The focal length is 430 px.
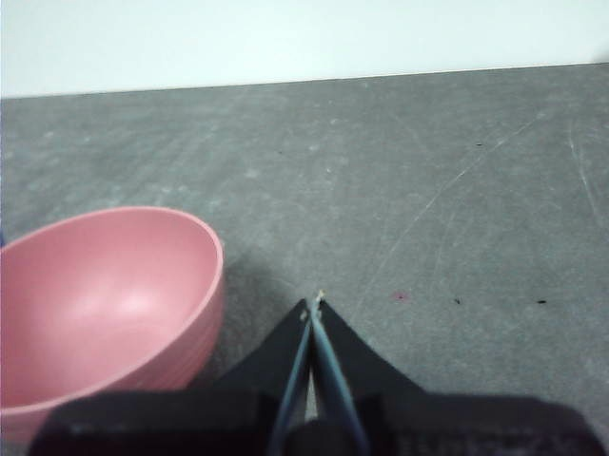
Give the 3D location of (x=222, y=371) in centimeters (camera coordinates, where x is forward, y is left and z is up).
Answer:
(26.4, 5.5, -8.9)

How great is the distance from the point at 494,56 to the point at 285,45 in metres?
0.34

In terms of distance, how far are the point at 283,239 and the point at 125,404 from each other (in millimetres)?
311

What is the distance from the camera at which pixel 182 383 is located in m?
0.20

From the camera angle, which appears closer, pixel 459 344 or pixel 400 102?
pixel 459 344

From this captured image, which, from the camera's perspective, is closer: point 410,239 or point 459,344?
point 459,344

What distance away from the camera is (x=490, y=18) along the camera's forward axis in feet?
2.19

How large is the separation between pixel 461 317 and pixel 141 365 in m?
0.20

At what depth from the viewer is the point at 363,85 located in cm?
69.2

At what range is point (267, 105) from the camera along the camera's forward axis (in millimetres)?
656

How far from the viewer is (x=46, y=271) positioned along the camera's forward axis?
27.0cm

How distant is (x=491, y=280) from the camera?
302 mm

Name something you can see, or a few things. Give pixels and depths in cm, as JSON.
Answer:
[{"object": "red bowl", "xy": [105, 295], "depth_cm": 29.0}]

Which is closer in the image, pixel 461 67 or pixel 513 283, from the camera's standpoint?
pixel 513 283

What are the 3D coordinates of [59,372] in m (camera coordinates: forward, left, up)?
(0.258, 0.152, -0.088)

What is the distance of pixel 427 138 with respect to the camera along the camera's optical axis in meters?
0.50

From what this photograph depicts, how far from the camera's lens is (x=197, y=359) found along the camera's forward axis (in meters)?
0.21

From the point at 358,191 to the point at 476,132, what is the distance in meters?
0.18
